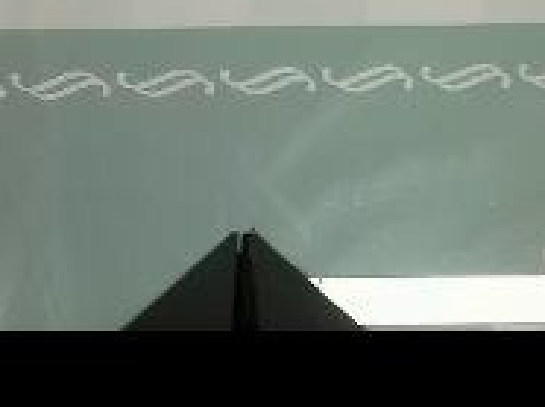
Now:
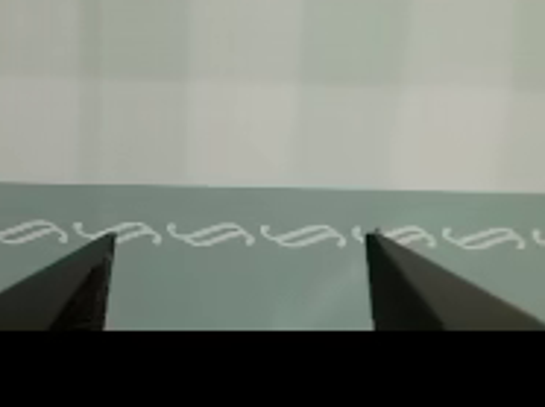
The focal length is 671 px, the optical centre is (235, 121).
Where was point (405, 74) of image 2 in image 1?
out of view
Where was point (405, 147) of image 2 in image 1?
out of view
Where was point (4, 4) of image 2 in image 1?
out of view
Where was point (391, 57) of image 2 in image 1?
out of view
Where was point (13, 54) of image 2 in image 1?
out of view
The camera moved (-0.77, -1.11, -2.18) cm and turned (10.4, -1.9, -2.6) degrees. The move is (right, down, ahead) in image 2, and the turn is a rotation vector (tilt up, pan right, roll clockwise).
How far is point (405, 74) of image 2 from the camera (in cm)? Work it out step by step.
Same point in image 1: out of view, so can't triangulate
Depth ≈ 27.1 cm
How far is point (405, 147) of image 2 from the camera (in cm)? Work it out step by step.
Same point in image 1: out of view, so can't triangulate
Depth ≈ 27.7 cm
